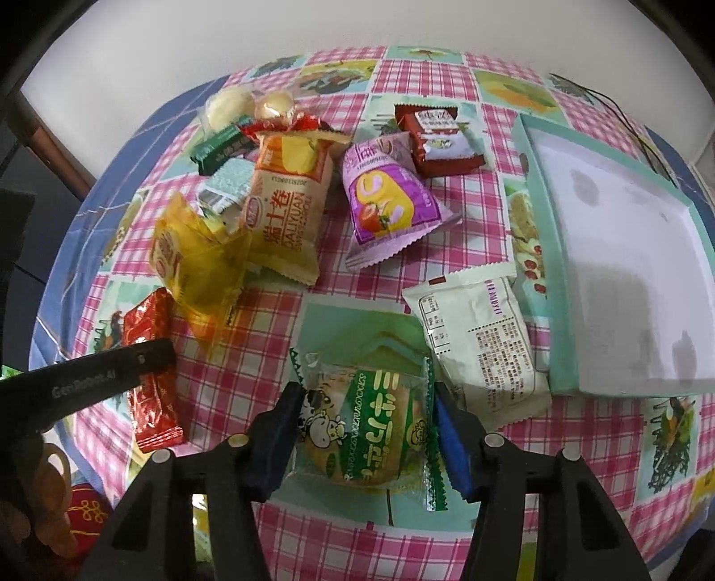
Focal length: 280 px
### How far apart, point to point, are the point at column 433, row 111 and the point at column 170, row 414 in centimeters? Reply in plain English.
Close to 30.0 cm.

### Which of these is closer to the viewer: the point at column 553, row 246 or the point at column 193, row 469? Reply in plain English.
The point at column 193, row 469 sits closer.

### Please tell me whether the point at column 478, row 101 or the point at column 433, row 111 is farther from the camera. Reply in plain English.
The point at column 478, row 101, I'd say.

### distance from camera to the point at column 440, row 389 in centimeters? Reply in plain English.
10.0 cm from the camera.

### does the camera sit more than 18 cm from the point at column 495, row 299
No

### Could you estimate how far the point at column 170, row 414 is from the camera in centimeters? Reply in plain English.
Roughly 13.4 cm.

